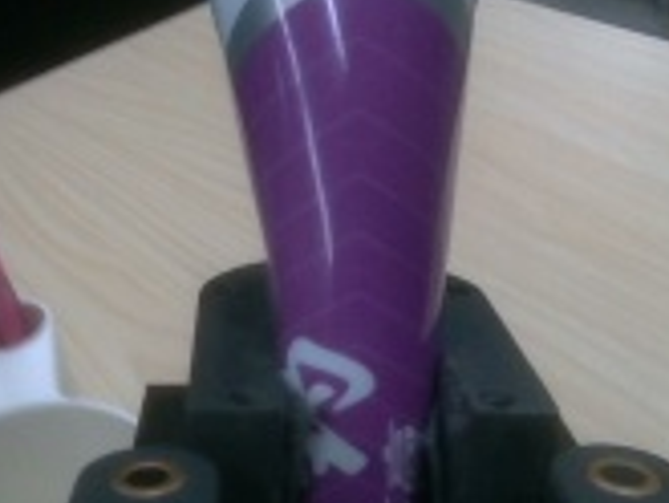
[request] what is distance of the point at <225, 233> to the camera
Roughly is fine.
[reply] Its depth is about 416 mm.
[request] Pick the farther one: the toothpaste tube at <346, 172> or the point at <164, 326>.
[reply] The point at <164, 326>, I'd say.
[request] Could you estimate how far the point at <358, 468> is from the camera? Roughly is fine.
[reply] Roughly 78 mm.
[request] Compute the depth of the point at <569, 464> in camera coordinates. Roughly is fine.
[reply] Close to 73 mm.
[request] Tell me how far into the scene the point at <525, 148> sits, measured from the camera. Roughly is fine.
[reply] 449 mm from the camera.
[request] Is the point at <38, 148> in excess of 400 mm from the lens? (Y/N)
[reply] Y
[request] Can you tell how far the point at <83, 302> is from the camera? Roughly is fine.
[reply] The depth is 386 mm.
